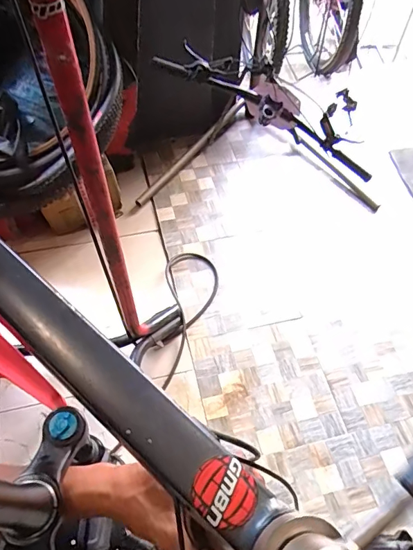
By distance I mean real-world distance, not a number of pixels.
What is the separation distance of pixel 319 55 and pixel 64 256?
64.04 inches

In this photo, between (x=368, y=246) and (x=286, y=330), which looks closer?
(x=286, y=330)

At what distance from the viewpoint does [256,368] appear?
1.397 metres

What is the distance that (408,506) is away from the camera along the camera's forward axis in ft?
3.873

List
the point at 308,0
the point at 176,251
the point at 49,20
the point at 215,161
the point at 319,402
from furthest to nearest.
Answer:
the point at 308,0
the point at 215,161
the point at 176,251
the point at 319,402
the point at 49,20

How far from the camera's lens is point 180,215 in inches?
68.10

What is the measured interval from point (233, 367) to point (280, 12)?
139.7 centimetres

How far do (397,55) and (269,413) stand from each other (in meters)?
2.034

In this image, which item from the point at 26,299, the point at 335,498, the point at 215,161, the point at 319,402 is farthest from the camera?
the point at 215,161

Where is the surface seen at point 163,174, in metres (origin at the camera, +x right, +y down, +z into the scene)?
(-0.174, -0.410, 1.805)

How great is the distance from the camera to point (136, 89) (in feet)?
4.830

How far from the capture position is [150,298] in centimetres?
159.5

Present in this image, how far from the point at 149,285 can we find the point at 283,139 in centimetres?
88.5

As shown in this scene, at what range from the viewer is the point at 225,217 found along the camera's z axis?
5.709 feet

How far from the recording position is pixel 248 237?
1700 millimetres

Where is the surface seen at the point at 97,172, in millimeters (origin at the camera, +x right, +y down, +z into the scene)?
(-180, -168, 726)

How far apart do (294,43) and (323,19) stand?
0.865 ft

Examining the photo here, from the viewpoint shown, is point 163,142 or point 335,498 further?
point 163,142

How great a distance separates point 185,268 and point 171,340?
0.284 meters

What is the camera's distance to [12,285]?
331 millimetres

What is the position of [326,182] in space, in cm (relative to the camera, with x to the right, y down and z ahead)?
(49.7, -38.4, 183.3)

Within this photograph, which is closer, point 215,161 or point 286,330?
point 286,330

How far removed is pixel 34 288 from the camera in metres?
0.333
